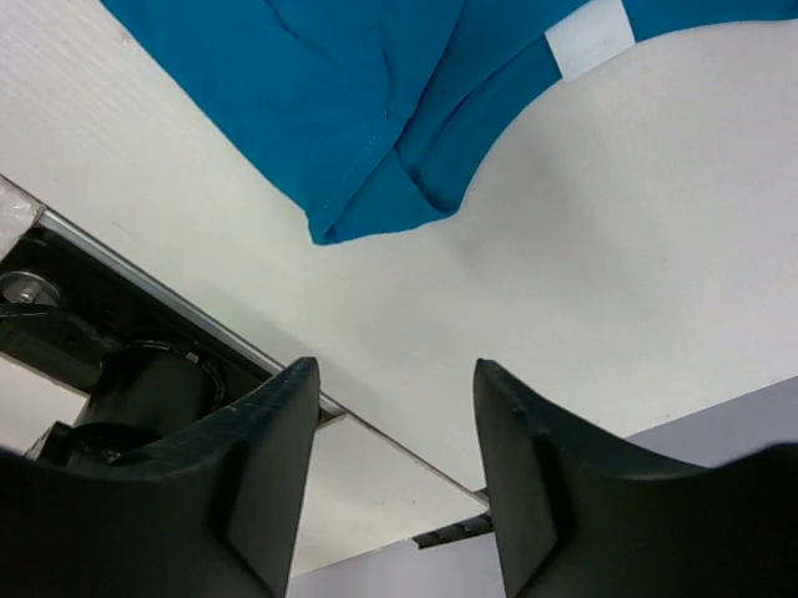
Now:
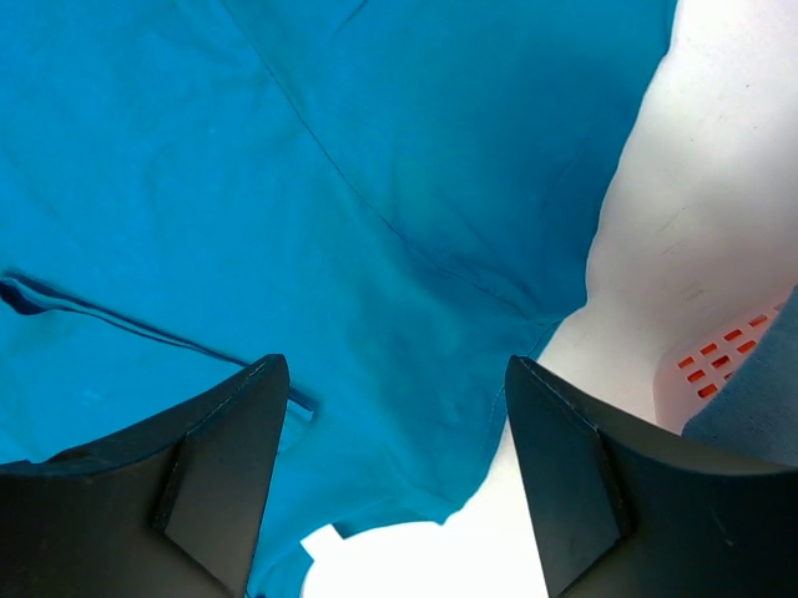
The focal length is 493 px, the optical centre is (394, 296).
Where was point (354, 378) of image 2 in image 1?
out of view
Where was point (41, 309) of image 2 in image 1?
out of view
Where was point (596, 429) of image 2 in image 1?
on the gripper
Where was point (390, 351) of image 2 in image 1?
out of view
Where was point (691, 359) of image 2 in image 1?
out of view
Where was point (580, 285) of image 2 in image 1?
out of view
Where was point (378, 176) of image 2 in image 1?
out of view
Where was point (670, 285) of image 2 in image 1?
out of view
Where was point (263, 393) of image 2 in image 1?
on the gripper
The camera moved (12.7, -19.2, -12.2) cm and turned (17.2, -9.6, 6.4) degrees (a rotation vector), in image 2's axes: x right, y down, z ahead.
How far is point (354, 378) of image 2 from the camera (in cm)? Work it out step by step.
Match in image 1: out of view, so can't triangulate
Depth by eye: about 24.3 cm
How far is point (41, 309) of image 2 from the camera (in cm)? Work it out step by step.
Match in image 1: out of view, so can't triangulate
Depth by eye: about 23.7 cm
